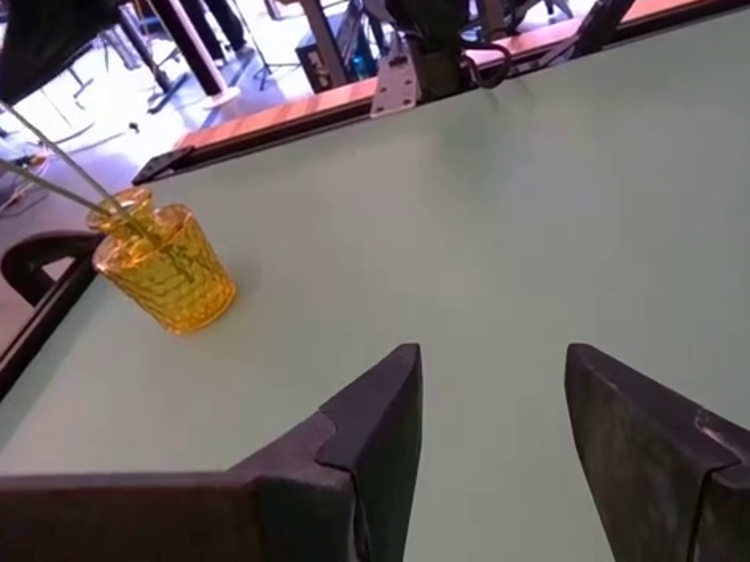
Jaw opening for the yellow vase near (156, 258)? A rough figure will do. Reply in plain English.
Just about 7 centimeters.
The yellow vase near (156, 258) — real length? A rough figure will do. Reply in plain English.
10 centimeters end to end.
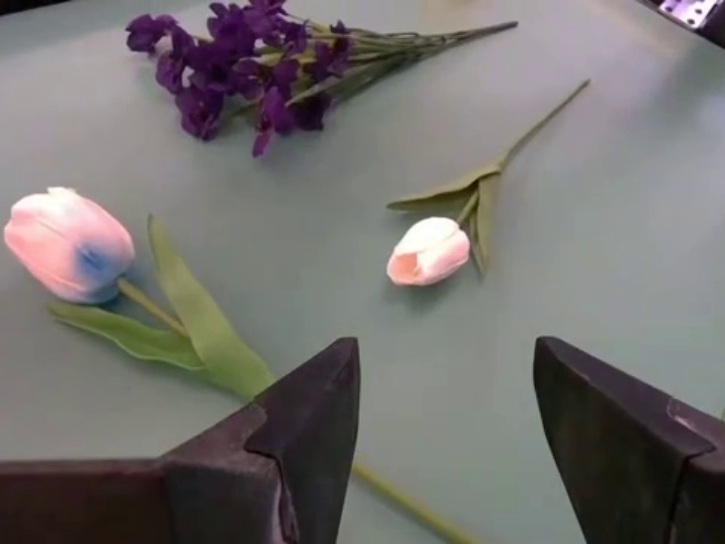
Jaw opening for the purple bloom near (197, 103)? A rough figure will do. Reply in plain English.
Just about 2 centimeters.
